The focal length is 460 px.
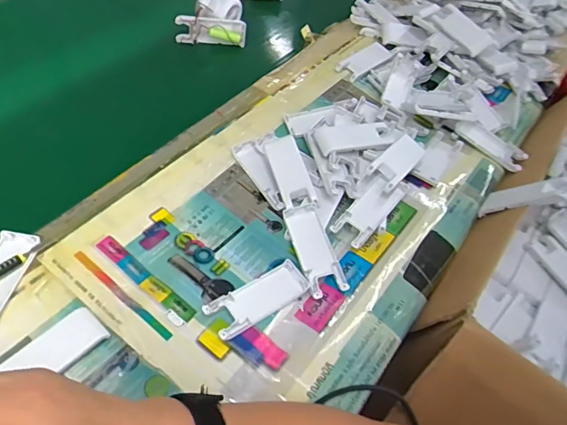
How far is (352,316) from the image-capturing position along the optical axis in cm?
46.3

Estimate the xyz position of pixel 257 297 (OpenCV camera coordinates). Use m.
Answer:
(-0.026, 0.085, 0.455)

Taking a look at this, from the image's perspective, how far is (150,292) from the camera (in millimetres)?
447

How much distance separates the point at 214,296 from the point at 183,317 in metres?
0.036

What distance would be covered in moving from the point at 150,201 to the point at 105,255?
0.261ft

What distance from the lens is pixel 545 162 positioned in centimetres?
60.4

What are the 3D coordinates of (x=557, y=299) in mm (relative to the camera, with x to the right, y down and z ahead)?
(356, 113, 592)

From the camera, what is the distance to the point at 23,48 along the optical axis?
653mm

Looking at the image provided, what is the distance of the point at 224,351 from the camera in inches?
16.62

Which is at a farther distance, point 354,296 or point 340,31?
point 340,31

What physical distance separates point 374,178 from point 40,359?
38.7 centimetres

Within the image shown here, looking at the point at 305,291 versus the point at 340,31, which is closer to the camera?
the point at 305,291

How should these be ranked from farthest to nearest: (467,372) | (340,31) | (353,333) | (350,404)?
(340,31) → (467,372) → (353,333) → (350,404)

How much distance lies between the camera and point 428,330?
474 millimetres

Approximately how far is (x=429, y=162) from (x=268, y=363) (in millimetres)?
340

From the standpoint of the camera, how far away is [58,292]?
0.429m

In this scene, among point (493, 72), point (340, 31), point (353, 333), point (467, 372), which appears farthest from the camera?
point (340, 31)

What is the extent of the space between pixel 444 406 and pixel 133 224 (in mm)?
437

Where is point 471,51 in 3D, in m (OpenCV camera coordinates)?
(0.286, -0.245, 0.693)

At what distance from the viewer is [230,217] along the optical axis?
1.706 feet

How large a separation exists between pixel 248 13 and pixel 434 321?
0.638m

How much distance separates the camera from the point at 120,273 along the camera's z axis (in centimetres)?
45.2
